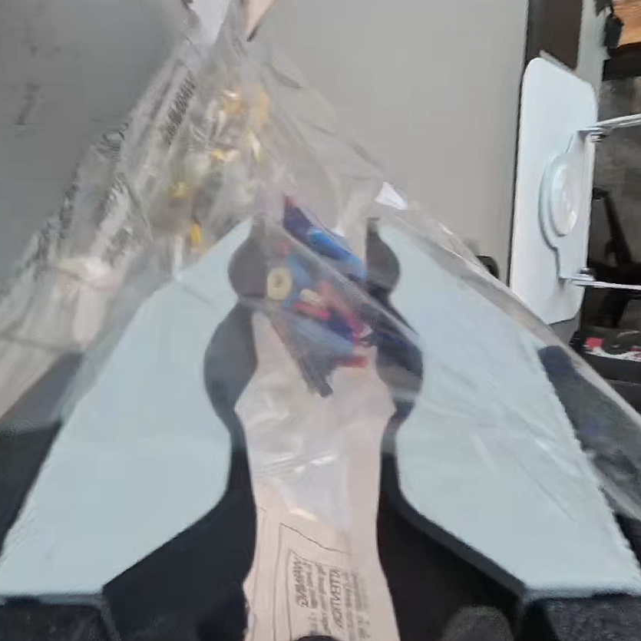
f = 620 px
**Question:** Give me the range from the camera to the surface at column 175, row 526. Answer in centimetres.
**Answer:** 7.0 cm

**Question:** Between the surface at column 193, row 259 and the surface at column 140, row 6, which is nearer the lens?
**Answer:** the surface at column 193, row 259

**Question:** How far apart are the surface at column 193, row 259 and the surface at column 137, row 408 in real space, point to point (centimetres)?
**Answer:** 4.0 cm

